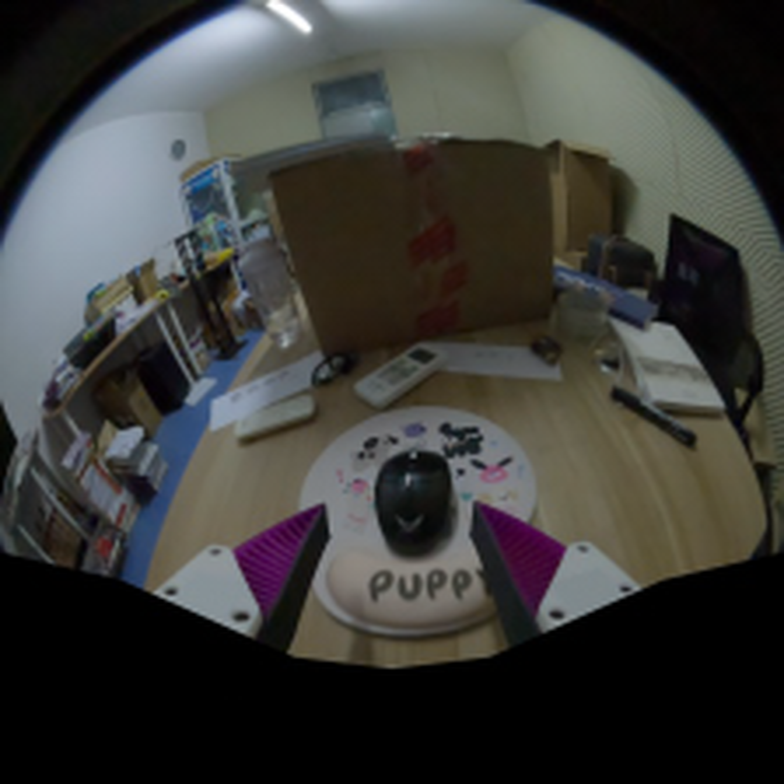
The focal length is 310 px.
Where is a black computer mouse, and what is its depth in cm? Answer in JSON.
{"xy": [414, 502], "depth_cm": 23.3}
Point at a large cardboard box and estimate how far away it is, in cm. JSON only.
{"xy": [390, 246], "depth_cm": 39.9}
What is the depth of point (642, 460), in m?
0.244
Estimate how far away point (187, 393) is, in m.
1.975
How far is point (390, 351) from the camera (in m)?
0.494
